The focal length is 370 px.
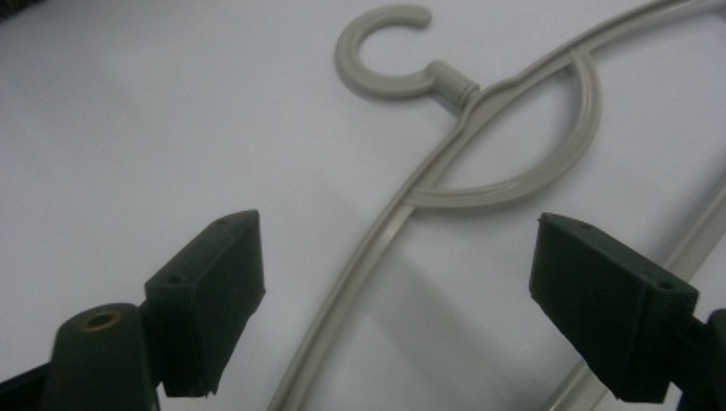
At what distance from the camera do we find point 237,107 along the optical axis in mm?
184

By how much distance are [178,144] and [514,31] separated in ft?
0.59

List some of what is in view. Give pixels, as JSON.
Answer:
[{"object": "pale grey plastic clothes hanger", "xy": [480, 129]}]

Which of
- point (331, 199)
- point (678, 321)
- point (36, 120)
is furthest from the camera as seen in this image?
point (36, 120)

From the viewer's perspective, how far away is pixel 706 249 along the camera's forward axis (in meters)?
0.14

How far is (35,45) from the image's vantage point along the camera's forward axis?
8.20 inches

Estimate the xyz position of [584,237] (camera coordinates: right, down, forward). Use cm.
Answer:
(4.9, 0.7, 8.2)

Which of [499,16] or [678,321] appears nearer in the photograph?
[678,321]

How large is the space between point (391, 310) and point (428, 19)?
15.4cm

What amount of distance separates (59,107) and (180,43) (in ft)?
0.23

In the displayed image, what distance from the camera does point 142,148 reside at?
177 millimetres

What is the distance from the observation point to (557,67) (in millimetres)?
176

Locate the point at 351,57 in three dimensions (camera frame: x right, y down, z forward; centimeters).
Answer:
(-0.5, -7.6, 18.9)

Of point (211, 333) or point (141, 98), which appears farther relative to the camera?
point (141, 98)

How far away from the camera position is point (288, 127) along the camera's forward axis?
0.583 feet

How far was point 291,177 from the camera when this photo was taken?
0.17m

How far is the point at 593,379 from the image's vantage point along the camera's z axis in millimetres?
127

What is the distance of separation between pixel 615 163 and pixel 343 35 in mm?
145
